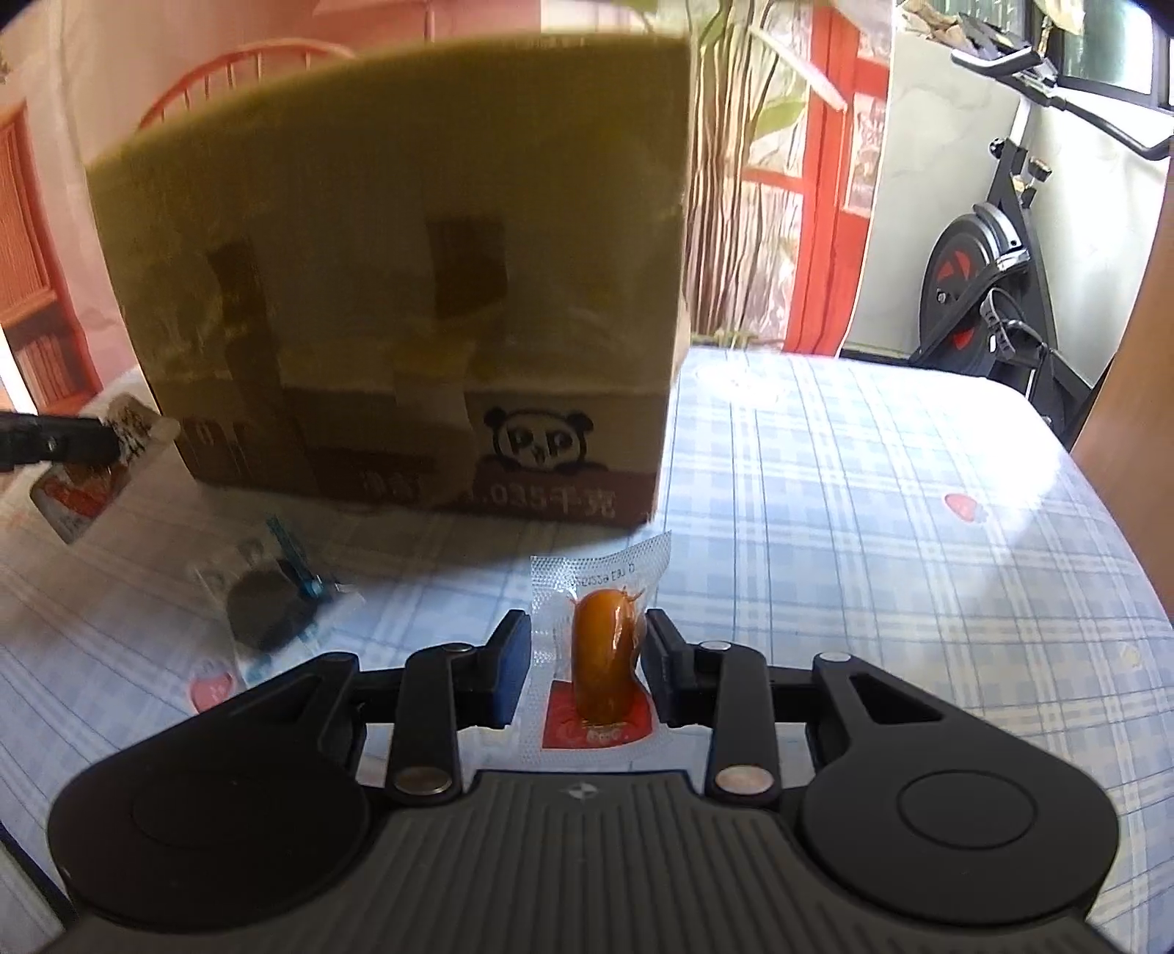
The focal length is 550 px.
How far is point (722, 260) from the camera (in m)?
0.559
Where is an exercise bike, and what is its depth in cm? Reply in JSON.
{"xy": [988, 240], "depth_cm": 88.2}
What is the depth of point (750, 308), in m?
0.593
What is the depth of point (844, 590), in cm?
23.5
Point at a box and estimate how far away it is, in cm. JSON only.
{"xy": [393, 276], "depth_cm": 19.2}
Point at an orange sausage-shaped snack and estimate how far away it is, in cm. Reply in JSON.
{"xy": [605, 647], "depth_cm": 12.2}
